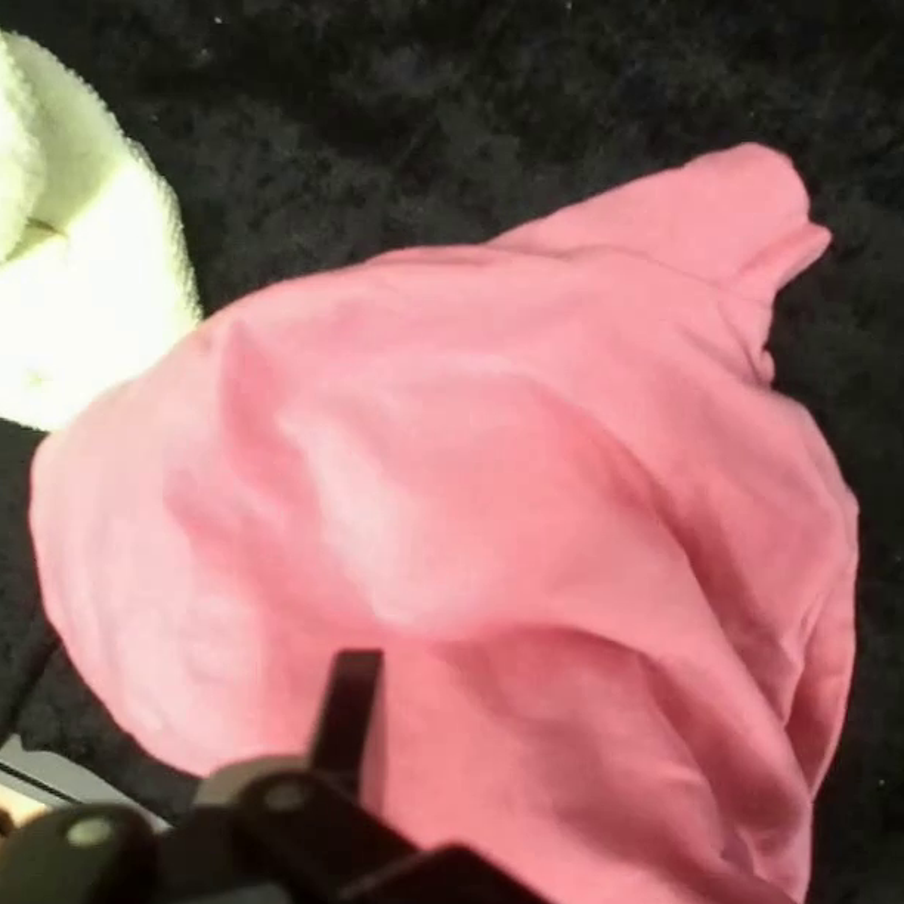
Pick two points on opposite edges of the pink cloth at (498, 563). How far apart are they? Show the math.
Actual size ≈ 17.6 cm
Opposite edges: (47, 608), (854, 528)
Size in pixels = √((854 − 47)² + (608 − 528)²) = 811 px
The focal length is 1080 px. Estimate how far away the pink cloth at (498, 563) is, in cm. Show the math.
Depth = focal length × actual size ÷ size in pixels = 1080 × 17.6 ÷ 811 = 23.4 cm
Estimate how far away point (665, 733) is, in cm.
24.5
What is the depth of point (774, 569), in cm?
24.7
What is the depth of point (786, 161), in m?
0.220
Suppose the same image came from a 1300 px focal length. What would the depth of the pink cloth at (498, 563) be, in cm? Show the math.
Depth = focal length × actual size ÷ size in pixels = 1300 × 17.6 ÷ 811 = 28.2 cm
